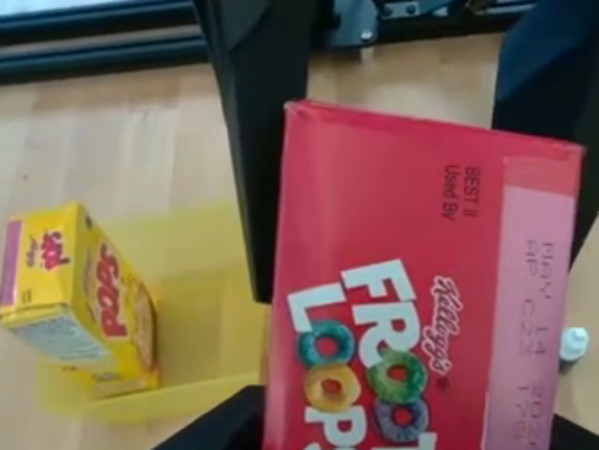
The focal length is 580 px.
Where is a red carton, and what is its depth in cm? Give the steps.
Position in the image: (427, 210)
Edge pixels: (270, 362), (554, 385)
Span in the image = sqrt((554 - 270)^2 + (385 - 362)^2) = 285 px
Actual span ≈ 3.9 cm
Depth = focal length * actual span / span in the image = 580 * 3.9 / 285 = 7.9 cm
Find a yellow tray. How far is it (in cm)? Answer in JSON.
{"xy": [182, 244], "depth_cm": 42.1}
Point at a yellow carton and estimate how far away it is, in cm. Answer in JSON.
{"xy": [75, 303], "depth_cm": 29.8}
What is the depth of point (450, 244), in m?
0.07
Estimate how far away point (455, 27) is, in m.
0.51
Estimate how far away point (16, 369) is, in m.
0.42
